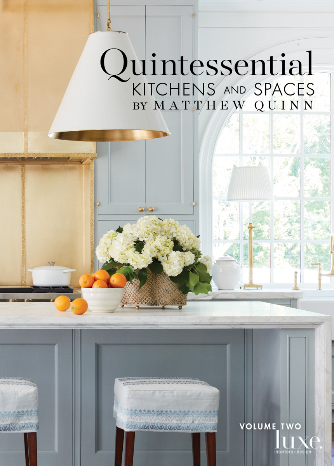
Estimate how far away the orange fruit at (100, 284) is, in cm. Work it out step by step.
Endpoints: (92, 285), (107, 285)
Real size: about 7.6 cm
Apparent size = 107 - 92 = 15 px
Focal length: about 1070 px
Depth = focal length * real size / apparent size = 1070 * 7.6 / 15 = 542.1 cm
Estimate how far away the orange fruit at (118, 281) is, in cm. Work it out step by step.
Endpoints: (109, 281), (126, 281)
Real size: about 8.4 cm
Apparent size = 126 - 109 = 17 px
Depth = focal length * real size / apparent size = 1070 * 8.4 / 17 = 528.7 cm
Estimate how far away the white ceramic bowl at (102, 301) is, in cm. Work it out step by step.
Endpoints: (82, 297), (122, 297)
Real size: about 19.1 cm
Apparent size = 122 - 82 = 40 px
Depth = focal length * real size / apparent size = 1070 * 19.1 / 40 = 510.9 cm
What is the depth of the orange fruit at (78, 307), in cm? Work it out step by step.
Endpoints: (70, 306), (87, 306)
Real size: about 8.3 cm
Apparent size = 87 - 70 = 17 px
Depth = focal length * real size / apparent size = 1070 * 8.3 / 17 = 522.4 cm
